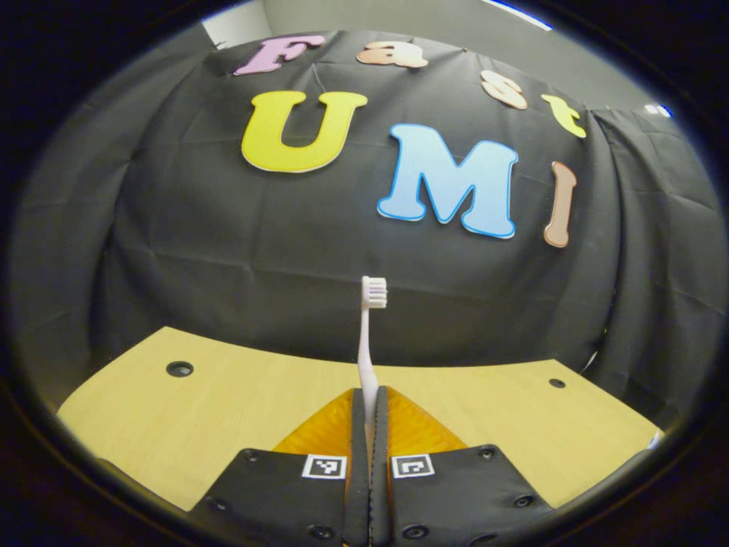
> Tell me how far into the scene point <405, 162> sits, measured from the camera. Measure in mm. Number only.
493
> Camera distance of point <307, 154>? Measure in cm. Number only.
47.6
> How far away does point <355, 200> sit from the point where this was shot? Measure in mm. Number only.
506
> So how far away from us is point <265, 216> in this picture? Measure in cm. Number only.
49.2
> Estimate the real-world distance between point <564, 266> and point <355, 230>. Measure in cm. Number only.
62.3
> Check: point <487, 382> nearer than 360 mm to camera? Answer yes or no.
no
